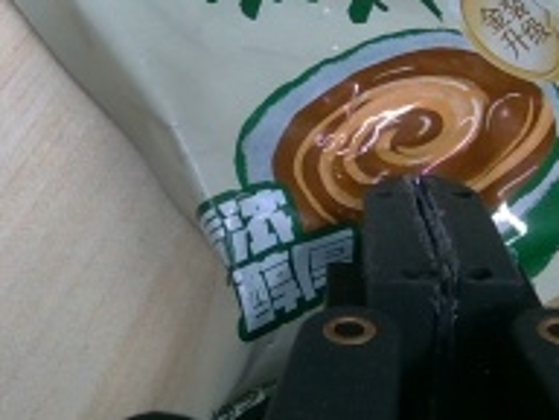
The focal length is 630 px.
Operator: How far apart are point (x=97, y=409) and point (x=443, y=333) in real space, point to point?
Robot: about 0.066 metres
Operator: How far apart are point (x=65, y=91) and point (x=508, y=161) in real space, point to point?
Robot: about 0.086 metres
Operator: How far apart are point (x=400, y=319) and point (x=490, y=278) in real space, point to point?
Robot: about 0.012 metres
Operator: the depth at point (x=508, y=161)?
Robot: about 0.113 metres
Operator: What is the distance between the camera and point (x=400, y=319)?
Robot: about 0.075 metres
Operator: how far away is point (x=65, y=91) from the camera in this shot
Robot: about 0.128 metres
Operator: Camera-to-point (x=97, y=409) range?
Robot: about 0.113 metres
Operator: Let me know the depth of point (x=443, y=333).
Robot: about 0.074 metres
